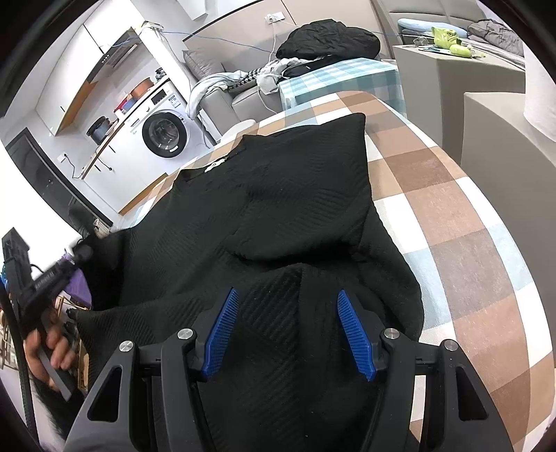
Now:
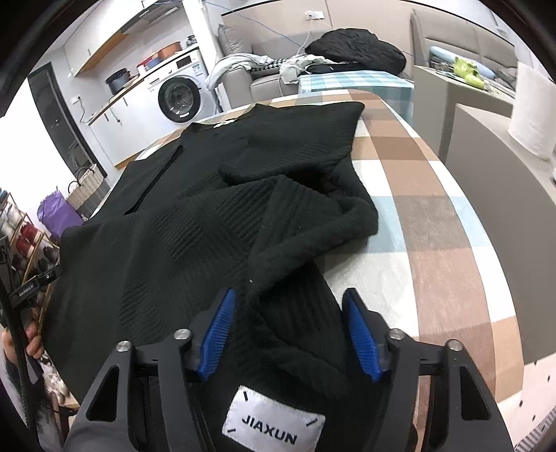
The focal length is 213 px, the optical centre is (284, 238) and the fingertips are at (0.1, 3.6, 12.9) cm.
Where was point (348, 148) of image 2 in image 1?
[367, 190]
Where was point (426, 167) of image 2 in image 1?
[456, 191]
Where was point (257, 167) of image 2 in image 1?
[269, 237]
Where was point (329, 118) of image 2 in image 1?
[332, 144]
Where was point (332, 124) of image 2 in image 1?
[339, 156]
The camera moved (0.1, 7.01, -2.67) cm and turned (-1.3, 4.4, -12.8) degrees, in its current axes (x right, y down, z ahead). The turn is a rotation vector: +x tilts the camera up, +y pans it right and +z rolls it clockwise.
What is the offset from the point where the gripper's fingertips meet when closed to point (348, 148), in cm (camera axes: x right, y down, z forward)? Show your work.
Same point in image 1: (367, 190)
Lens distortion: too large to triangulate
Depth: about 21.6 cm
Right of the camera: about 7.1 cm
Down from the camera: about -10.1 cm
Offset = (right, down, depth) - fingertips = (7.1, -10.1, 21.6) - (0.1, 3.6, 12.9) = (7.0, -13.7, 8.7) cm
Between the fingers? no
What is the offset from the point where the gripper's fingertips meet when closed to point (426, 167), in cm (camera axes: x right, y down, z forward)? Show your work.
Same point in image 1: (456, 191)
Lens distortion: too large to triangulate
Depth: about 20.0 cm
Right of the camera: about 16.8 cm
Down from the camera: about -8.3 cm
Offset = (right, down, depth) - fingertips = (16.8, -8.3, 20.0) - (0.1, 3.6, 12.9) = (16.7, -11.9, 7.1) cm
Between the fingers? no
